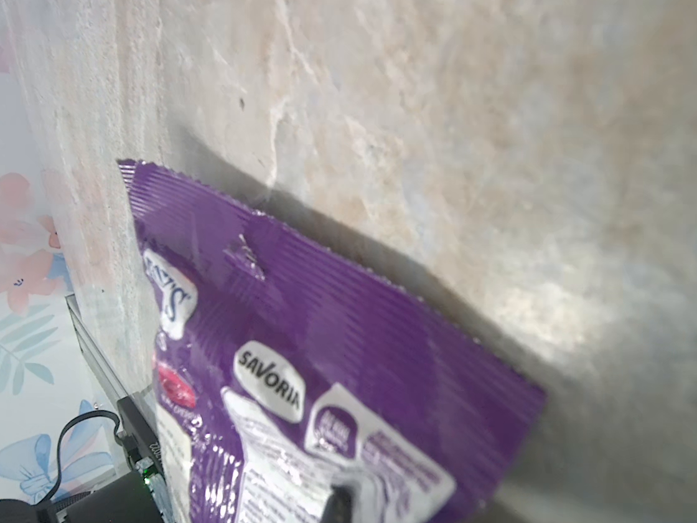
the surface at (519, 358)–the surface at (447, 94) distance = 43 mm
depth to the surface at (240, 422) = 109 mm
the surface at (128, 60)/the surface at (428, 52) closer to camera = the surface at (428, 52)
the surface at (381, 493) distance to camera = 83 mm
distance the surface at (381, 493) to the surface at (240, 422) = 44 mm
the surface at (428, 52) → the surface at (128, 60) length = 142 mm
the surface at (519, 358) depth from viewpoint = 70 mm
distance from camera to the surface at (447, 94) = 68 mm
